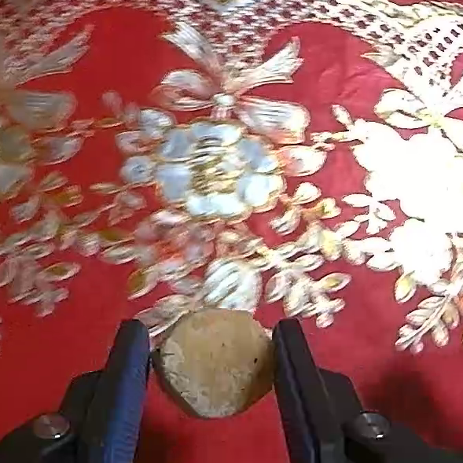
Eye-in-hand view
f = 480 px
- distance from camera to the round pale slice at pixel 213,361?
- 4.3 inches
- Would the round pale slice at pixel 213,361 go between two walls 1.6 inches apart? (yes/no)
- yes
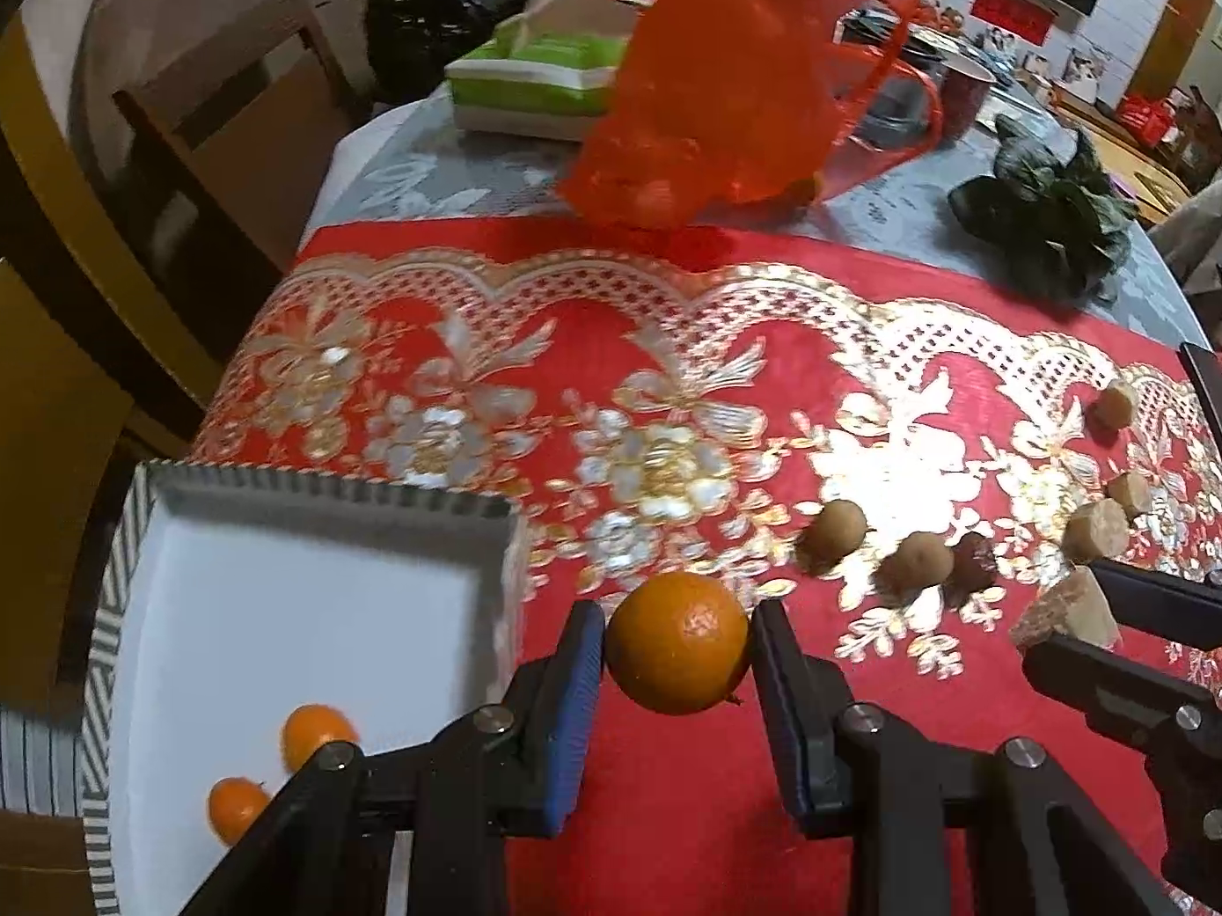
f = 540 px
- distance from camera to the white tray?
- 7.4 inches
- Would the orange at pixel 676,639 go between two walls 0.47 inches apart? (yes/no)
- no
